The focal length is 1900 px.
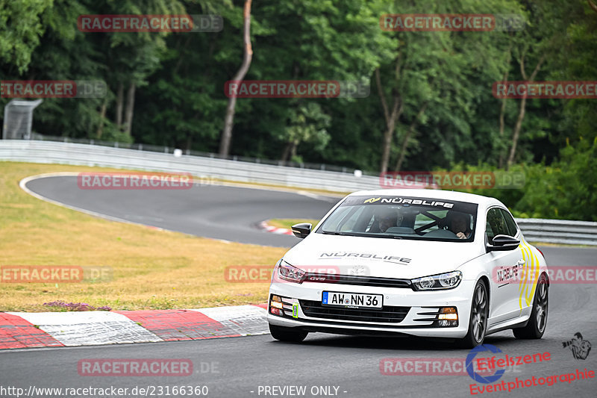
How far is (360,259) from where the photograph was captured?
17.3 meters

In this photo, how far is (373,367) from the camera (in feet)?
50.8

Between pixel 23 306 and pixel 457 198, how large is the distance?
497cm

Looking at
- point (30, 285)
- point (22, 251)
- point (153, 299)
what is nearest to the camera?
point (153, 299)

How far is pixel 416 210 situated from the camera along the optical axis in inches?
774

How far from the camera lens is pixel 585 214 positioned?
6281 cm

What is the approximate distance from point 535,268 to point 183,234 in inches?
1279

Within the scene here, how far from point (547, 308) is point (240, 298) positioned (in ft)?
16.0

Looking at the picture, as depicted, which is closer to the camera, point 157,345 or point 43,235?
point 157,345

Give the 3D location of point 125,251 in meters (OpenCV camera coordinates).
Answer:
(-4.13, 1.25, 45.44)

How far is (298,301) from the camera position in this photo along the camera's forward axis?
17.5 metres

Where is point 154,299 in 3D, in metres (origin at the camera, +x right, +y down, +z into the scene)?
(-1.80, 1.26, 23.80)

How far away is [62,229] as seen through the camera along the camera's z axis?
171 ft

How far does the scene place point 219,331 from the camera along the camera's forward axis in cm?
1928

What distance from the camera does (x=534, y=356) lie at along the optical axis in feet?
58.0

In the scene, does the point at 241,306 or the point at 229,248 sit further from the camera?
the point at 229,248

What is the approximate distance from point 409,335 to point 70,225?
3773 centimetres

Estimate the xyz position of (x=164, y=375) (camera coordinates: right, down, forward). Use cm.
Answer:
(-100, 131, 1418)

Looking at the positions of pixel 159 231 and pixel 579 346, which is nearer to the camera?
pixel 579 346

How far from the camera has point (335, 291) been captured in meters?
17.1

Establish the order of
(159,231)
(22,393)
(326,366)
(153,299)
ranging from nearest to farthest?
(22,393) → (326,366) → (153,299) → (159,231)

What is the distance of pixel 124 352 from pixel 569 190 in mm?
49591

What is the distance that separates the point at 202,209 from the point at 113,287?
36.3 meters
